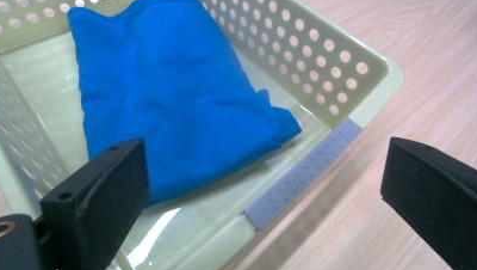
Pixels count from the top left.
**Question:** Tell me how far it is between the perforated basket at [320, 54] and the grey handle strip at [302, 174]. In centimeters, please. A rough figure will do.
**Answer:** about 12 centimeters

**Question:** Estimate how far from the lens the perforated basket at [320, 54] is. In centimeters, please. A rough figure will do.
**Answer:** about 20 centimeters

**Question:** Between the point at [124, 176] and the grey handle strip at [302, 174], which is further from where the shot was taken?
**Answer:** the grey handle strip at [302, 174]

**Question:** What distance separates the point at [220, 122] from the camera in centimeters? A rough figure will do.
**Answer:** about 21 centimeters

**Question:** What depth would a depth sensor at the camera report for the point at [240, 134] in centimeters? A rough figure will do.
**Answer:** about 20 centimeters

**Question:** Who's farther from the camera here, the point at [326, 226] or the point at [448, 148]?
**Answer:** the point at [448, 148]

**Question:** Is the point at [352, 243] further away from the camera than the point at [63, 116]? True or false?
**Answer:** false

